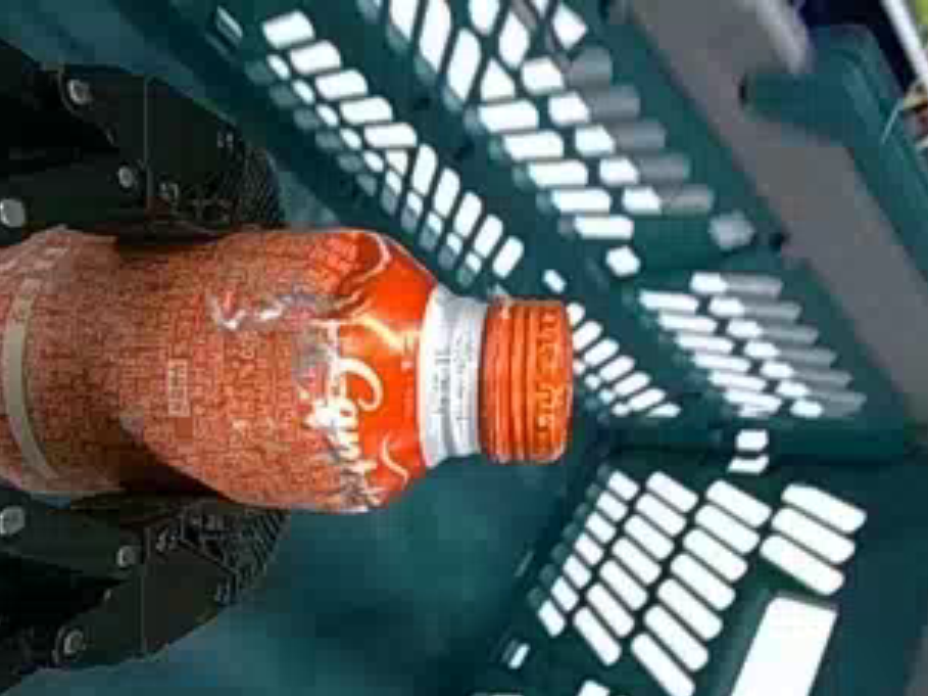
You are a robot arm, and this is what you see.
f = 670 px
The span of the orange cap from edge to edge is 0.019 metres.
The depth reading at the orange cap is 0.141 metres.
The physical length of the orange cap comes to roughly 0.035 metres.
